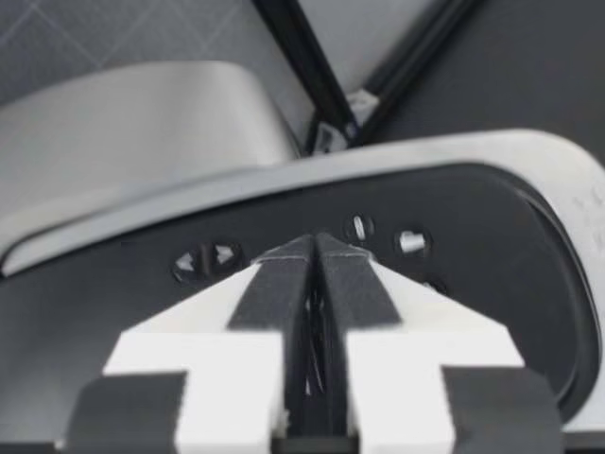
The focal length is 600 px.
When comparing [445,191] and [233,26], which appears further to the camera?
[233,26]

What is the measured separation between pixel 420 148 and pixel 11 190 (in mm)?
146

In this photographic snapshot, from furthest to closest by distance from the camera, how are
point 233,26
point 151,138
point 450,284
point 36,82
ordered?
point 233,26
point 36,82
point 151,138
point 450,284

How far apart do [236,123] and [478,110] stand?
0.329m

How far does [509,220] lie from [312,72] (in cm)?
27.6

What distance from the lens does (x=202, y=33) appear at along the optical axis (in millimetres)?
348

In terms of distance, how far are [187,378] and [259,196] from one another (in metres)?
0.127

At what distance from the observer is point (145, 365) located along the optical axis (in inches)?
2.47

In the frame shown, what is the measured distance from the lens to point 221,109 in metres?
0.222

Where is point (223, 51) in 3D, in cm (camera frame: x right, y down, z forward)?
(-6.0, -10.5, 36.7)

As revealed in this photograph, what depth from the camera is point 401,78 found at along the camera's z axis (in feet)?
1.686

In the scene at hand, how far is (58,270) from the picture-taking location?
0.632 feet

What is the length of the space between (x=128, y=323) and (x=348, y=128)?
1.102 ft

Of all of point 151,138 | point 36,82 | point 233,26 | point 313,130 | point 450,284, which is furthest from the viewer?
point 313,130

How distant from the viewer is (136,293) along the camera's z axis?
0.180m

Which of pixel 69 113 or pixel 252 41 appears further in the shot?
pixel 252 41

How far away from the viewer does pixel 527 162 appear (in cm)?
17.8

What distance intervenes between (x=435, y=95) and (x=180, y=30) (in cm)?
25.2

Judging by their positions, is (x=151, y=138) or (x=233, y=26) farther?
(x=233, y=26)

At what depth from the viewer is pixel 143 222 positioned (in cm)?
19.1

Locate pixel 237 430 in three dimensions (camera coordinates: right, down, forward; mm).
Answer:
(-7, 18, 54)

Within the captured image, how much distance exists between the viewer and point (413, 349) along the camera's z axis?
0.217 ft

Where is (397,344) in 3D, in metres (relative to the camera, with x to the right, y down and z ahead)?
(0.008, 0.013, 0.067)
